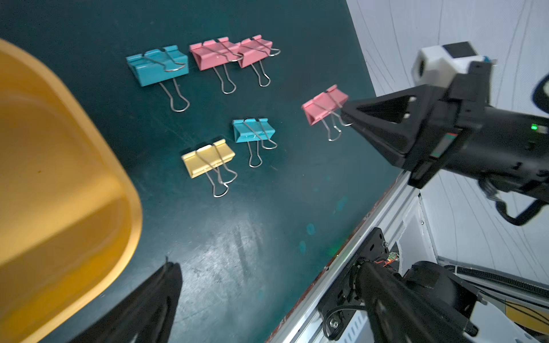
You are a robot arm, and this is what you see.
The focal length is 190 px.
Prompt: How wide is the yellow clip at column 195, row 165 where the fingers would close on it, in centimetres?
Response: ~2.5 cm.

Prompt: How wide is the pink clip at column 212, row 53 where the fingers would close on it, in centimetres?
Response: ~3.0 cm.

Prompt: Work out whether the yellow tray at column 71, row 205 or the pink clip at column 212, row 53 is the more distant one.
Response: The pink clip.

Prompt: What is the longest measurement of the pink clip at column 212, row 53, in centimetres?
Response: ~5.4 cm.

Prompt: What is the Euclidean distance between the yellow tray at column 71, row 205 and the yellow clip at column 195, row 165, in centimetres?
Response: ~10.2 cm.

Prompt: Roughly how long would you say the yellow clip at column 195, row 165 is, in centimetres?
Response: ~5.1 cm.

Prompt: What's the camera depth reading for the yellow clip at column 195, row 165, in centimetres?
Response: ~20.8 cm.

